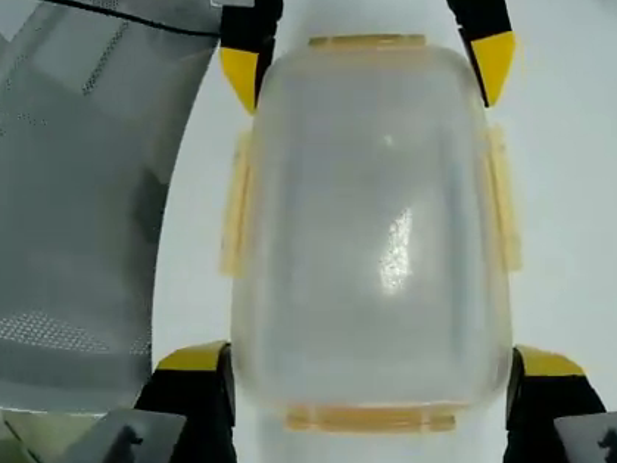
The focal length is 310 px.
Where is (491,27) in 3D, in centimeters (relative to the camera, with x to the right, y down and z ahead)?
(7.1, -8.4, 9.1)

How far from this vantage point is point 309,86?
13.6cm

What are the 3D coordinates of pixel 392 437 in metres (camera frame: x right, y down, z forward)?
(0.044, 0.125, 0.154)

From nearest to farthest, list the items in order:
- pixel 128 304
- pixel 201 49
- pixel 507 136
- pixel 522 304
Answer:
pixel 522 304
pixel 507 136
pixel 128 304
pixel 201 49

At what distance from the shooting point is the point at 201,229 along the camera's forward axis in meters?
0.215

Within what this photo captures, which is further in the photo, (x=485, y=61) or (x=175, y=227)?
(x=175, y=227)

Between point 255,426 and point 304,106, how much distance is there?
190 millimetres

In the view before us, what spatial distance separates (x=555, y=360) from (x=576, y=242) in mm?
132

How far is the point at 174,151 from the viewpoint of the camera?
0.880 feet

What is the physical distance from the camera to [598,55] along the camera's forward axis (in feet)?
0.574

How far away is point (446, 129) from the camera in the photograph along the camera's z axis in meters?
0.117

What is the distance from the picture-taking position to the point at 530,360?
3.00 inches

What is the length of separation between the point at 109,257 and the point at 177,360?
16.6cm

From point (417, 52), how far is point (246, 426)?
0.789 feet

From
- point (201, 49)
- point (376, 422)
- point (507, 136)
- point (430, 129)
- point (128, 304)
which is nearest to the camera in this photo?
point (376, 422)

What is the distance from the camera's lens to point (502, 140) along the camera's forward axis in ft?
0.593

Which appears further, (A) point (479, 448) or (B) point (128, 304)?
(B) point (128, 304)

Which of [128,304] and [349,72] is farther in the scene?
[128,304]

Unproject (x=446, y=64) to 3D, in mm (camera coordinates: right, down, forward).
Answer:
(64, -81, 123)

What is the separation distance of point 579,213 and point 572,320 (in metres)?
0.076

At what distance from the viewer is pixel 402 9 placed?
23.1 cm

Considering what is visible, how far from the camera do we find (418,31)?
0.220 metres

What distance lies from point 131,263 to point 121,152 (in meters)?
0.090
